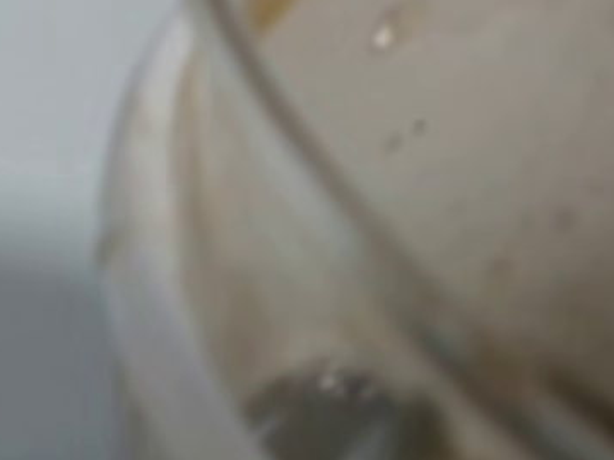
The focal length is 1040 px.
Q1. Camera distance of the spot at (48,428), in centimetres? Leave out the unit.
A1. 12.9

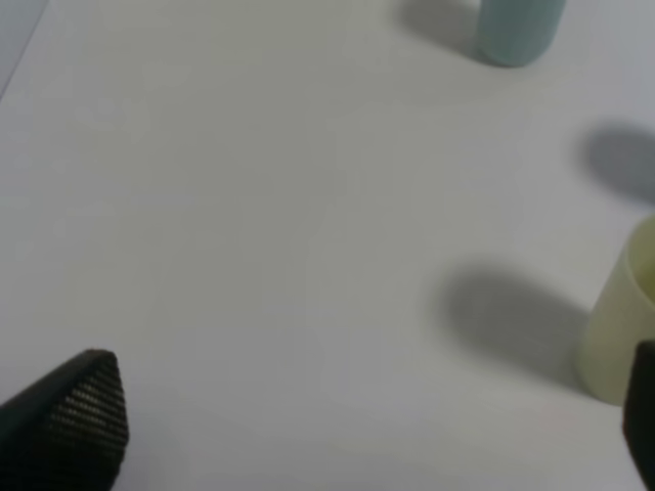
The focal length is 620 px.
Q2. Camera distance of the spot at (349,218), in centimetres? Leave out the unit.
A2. 39.8

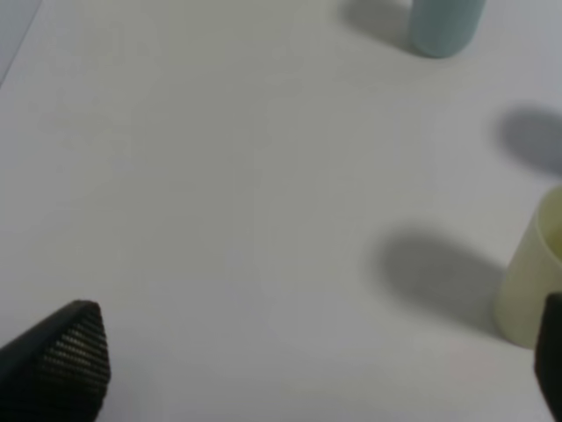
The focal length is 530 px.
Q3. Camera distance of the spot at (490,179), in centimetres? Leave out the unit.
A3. 40.1

